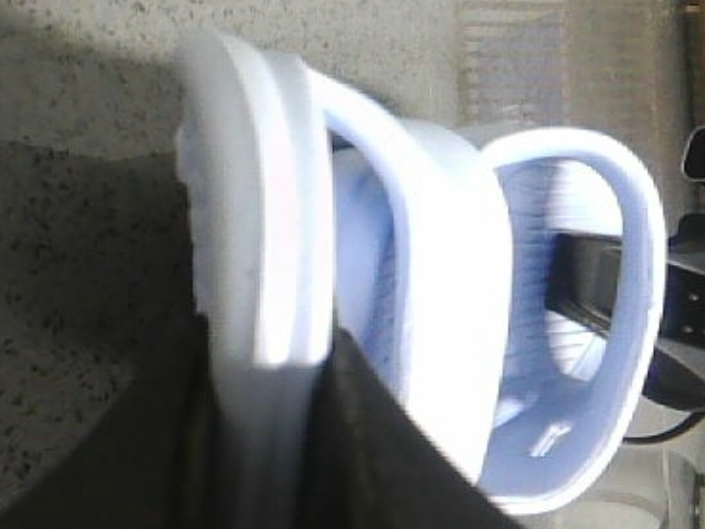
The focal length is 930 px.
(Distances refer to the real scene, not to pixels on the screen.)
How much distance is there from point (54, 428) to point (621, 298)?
0.681ft

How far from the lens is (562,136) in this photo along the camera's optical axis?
27.7cm

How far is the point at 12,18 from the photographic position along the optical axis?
197 millimetres

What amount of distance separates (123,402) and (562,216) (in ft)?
0.88

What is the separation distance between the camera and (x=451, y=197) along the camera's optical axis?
0.549 feet

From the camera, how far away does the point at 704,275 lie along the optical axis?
0.34m

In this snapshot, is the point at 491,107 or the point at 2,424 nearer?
the point at 2,424

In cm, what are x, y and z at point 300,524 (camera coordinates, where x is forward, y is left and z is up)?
(11.1, 0.6, -3.0)

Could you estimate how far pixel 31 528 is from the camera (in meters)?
0.07

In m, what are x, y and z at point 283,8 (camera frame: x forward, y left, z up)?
(0.319, 0.024, 0.089)

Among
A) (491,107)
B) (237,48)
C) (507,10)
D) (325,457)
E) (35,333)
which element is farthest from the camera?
(507,10)

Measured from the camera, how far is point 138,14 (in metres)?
0.24

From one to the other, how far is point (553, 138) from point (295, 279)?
0.584 feet

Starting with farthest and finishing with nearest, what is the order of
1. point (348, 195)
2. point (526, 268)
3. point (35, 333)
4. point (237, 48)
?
point (526, 268) → point (35, 333) → point (348, 195) → point (237, 48)

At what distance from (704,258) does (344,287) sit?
200 mm

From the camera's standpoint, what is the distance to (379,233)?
0.17 meters

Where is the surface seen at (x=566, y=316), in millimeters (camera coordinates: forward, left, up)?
(347, -76, -18)

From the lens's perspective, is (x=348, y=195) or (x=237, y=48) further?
(x=348, y=195)

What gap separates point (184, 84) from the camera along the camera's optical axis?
13.1 cm

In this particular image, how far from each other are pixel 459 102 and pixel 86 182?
32.0cm

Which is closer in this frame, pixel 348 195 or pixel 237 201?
pixel 237 201

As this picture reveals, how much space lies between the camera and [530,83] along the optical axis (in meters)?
0.66

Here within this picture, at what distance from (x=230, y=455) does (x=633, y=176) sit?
9.11 inches
